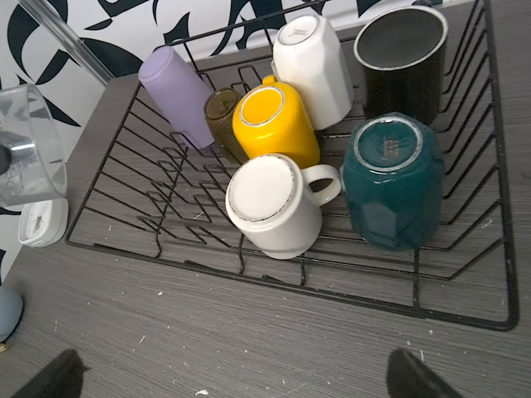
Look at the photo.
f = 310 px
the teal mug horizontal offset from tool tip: right 0.11 m
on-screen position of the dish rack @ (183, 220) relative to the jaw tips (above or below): above
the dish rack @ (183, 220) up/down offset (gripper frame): down 0.15 m
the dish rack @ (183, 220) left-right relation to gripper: left
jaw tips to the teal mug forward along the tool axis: 0.14 m
